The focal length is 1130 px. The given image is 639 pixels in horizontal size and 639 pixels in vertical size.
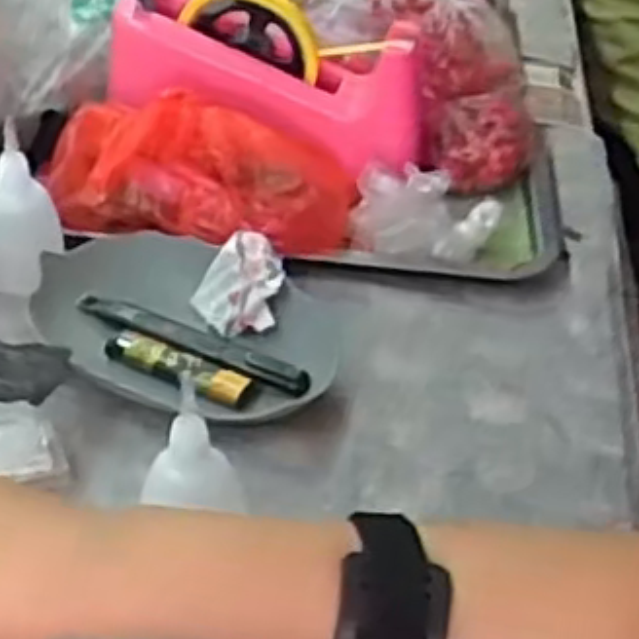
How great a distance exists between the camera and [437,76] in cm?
71.4

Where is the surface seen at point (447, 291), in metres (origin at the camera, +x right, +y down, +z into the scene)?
(0.072, -0.016, 0.645)

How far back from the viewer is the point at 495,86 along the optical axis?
2.437 ft

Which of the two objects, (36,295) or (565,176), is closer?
(36,295)

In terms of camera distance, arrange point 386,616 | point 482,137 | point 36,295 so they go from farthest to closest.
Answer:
1. point 482,137
2. point 36,295
3. point 386,616

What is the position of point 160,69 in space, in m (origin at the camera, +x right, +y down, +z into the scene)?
(-0.096, -0.150, 0.683)

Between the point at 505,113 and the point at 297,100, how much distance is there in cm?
13.6

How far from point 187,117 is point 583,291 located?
0.24m

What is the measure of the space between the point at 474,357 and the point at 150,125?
0.22m

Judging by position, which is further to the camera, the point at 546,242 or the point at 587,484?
the point at 546,242

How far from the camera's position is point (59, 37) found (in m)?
0.77

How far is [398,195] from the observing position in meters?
0.65

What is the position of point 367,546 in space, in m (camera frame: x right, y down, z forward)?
(0.016, 0.074, 0.366)

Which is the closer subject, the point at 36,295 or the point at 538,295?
the point at 36,295

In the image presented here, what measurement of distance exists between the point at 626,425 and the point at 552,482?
0.06 meters

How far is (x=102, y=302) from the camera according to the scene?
60.0 cm

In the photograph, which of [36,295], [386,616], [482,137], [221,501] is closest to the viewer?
[386,616]

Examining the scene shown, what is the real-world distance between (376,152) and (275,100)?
68mm

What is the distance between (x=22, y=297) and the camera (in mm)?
616

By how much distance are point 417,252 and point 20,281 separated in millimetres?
225

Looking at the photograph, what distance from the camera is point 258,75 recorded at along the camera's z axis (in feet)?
2.23

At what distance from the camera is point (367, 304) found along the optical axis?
63.1cm

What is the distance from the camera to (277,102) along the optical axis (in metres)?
0.68
